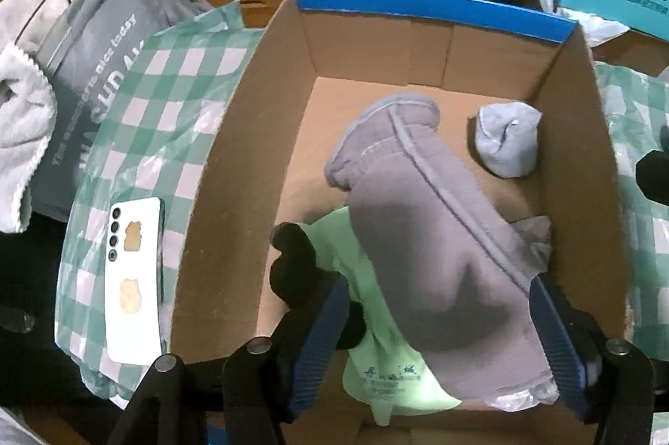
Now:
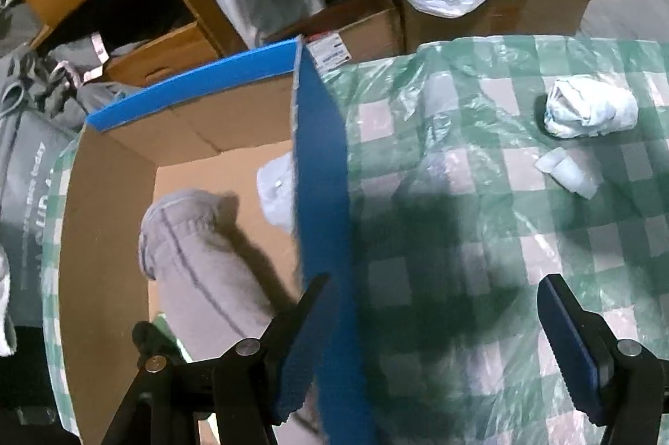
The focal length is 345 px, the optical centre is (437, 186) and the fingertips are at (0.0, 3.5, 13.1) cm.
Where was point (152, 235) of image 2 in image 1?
[378, 126]
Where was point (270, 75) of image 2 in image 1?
[532, 35]
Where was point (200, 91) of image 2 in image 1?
[458, 18]
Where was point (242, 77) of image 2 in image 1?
[505, 25]
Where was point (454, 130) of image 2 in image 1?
[620, 129]
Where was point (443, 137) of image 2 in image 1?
[613, 132]
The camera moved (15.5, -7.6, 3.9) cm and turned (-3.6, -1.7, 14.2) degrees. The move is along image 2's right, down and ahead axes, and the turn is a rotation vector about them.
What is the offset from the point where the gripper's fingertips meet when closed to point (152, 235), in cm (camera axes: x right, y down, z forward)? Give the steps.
Same point in image 1: (378, 126)
Lens distortion: too large to triangulate
Depth ≈ 17.8 cm
Right of the camera ≈ -19.8 cm
Down from the camera ≈ 3.4 cm
Offset = (right, down, depth) − fingertips = (-19.8, 3.4, 17.8) − (0.0, 3.5, 13.1) = (-19.8, -0.1, 4.7) cm
Would the fingertips close on that exact spot? no
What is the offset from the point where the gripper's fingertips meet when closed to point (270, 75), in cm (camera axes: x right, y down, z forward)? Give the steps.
Same point in image 1: (532, 35)
Lens distortion: too large to triangulate
Depth ≈ 19.2 cm
Right of the camera ≈ -10.5 cm
Down from the camera ≈ -7.1 cm
Offset = (right, down, depth) − fingertips = (-10.5, -7.1, 19.2) − (0.0, 3.5, 13.1) = (-10.5, -10.6, 6.1) cm
Would the fingertips close on that exact spot? no
